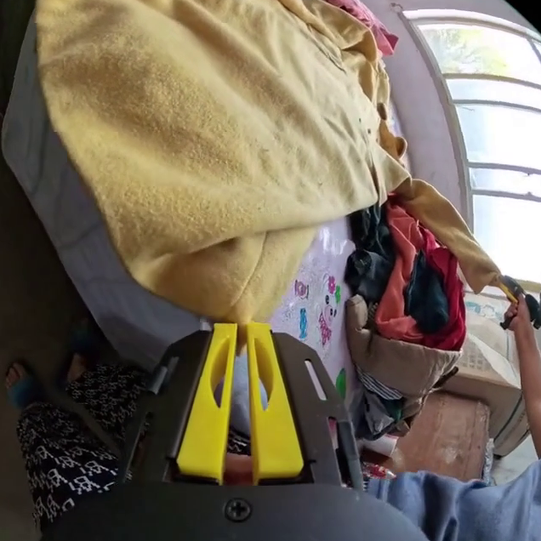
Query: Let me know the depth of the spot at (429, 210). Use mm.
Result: Its depth is about 640 millimetres.
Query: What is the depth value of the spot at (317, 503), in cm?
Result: Its depth is about 3.8 centimetres.
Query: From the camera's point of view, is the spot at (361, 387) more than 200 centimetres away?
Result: nope
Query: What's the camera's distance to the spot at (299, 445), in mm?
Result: It's roughly 60 millimetres from the lens.
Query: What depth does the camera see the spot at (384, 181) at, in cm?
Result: Roughly 54.9 centimetres.
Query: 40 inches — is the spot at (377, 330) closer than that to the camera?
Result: yep
